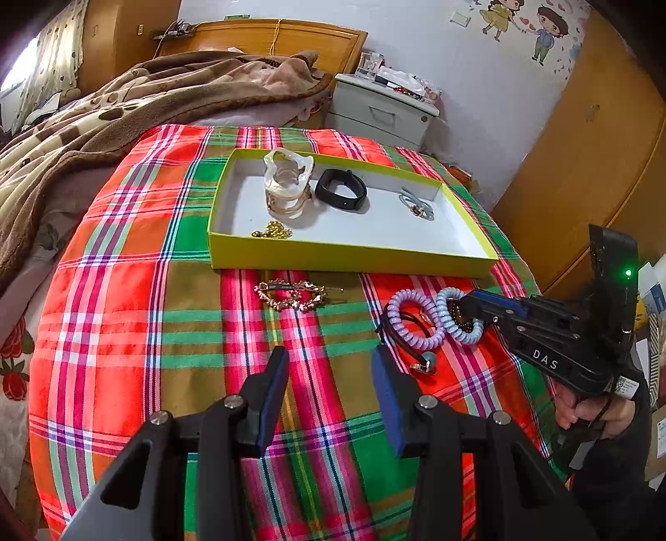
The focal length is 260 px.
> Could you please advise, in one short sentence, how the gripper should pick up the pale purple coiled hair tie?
Pinch it gently across its coiled band and lift it slowly so it doesn't snag on anything beside it.
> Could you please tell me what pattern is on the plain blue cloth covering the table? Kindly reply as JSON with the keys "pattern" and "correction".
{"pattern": "plaid", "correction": "The cloth is not plain blue; it is a multicoloured plaid with red, green and other colours."}
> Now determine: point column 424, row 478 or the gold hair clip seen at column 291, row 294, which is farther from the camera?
gold hair clip seen at column 291, row 294
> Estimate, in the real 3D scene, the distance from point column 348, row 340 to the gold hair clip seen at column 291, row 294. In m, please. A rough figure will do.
0.05
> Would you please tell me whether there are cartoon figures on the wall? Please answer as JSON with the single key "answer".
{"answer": "yes"}
